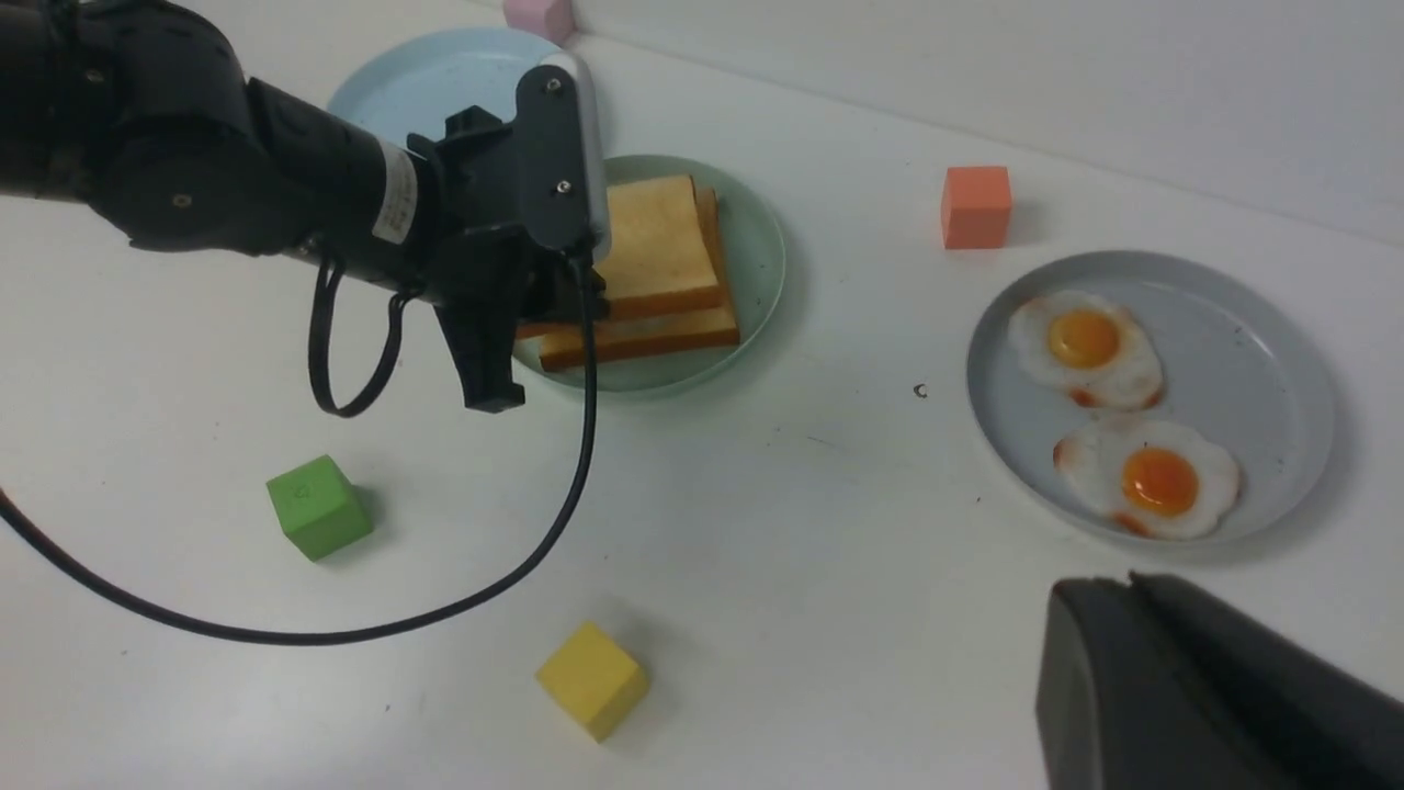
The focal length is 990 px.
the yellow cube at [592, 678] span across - 5 centimetres.
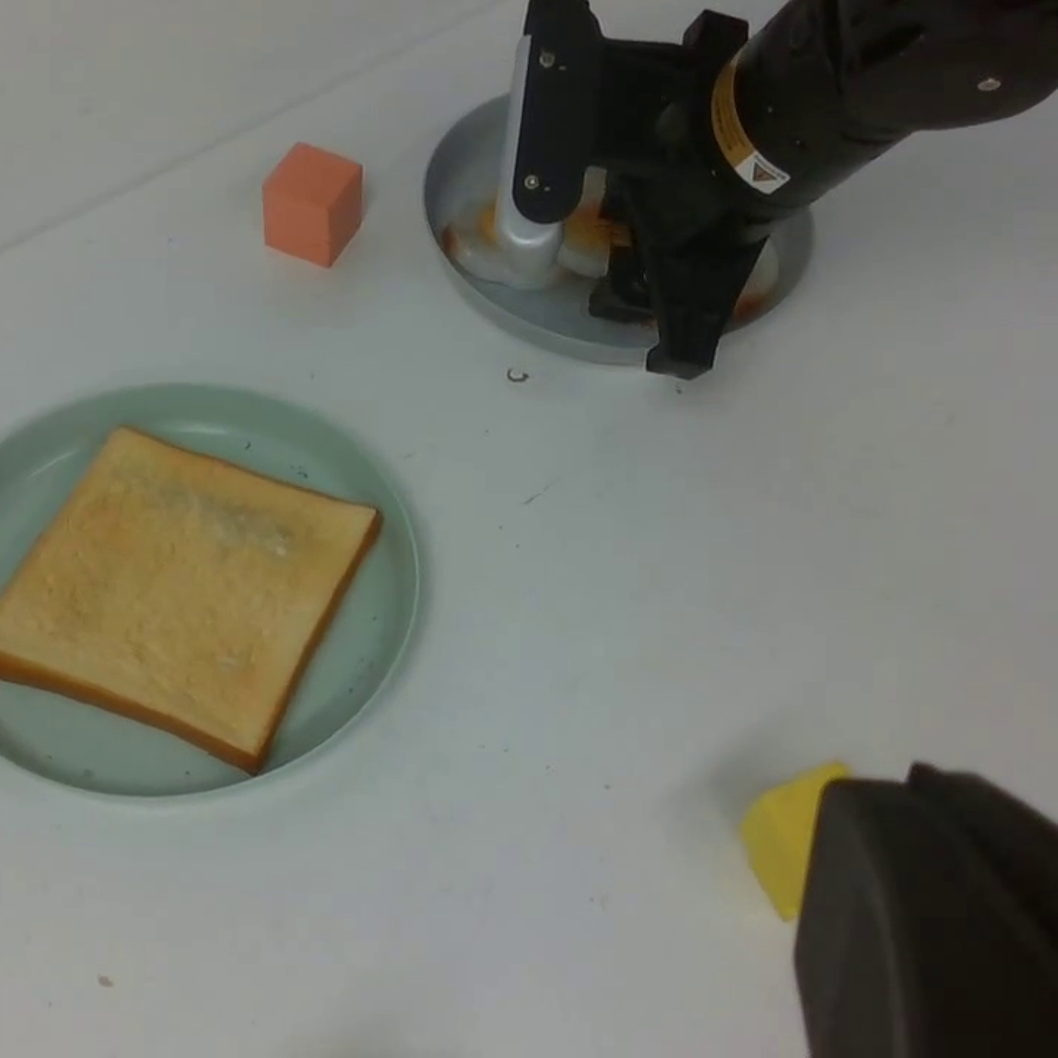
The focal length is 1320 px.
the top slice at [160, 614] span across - 11 centimetres.
